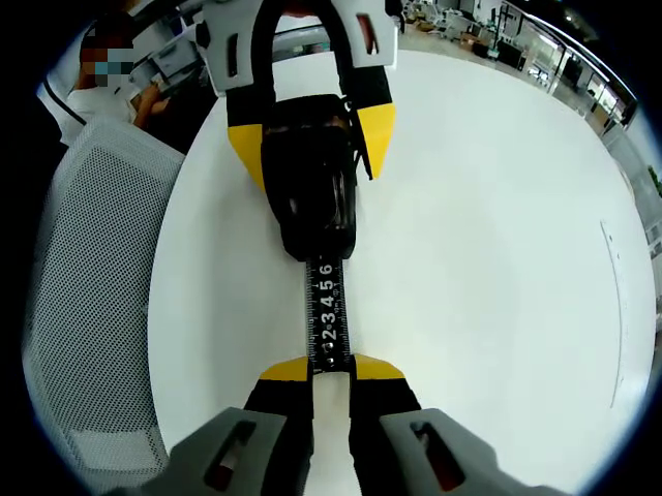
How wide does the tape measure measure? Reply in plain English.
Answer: I'd put it at 23 millimetres.
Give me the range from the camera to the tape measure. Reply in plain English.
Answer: Close to 116 millimetres.
